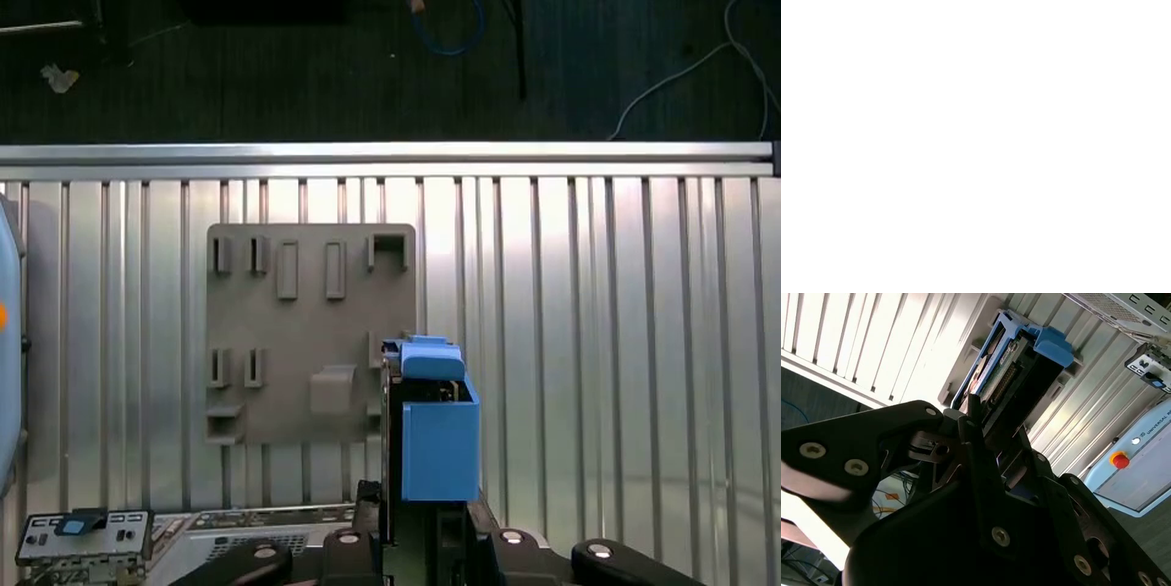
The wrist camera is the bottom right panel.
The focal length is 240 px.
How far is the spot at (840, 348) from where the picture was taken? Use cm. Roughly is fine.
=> 46 cm
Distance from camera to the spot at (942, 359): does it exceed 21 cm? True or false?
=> true
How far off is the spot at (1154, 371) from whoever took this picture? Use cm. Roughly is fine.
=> 33 cm
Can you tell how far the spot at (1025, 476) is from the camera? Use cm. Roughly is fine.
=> 12 cm
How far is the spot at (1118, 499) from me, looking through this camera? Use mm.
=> 590 mm
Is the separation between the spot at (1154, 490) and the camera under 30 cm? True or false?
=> false
